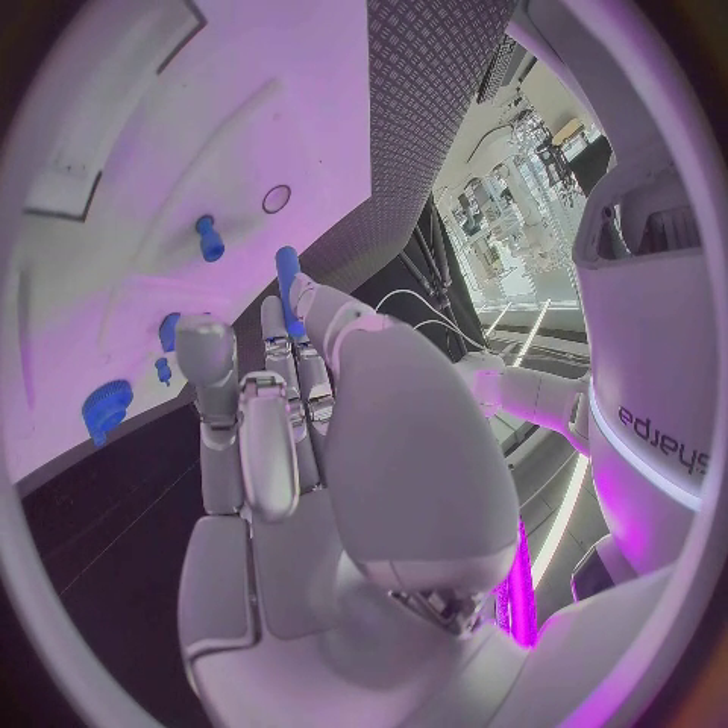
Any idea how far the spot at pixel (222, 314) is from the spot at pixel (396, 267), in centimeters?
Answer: Best guess: 59.2 centimeters.
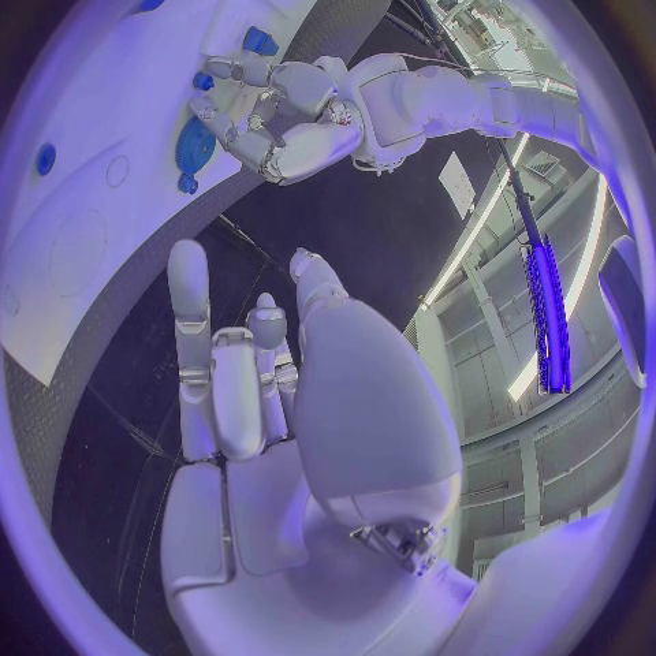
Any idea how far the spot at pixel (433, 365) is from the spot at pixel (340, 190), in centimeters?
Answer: Best guess: 197.9 centimeters.
